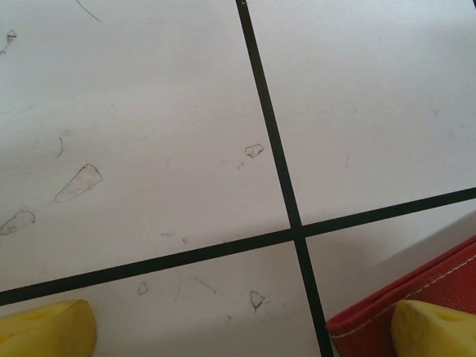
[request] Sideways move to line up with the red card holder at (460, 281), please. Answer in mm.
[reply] Right by 68 mm.
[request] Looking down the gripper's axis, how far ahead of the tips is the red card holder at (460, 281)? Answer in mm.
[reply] 8 mm.
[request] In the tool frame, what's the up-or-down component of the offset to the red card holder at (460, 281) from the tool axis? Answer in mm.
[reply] Up by 5 mm.
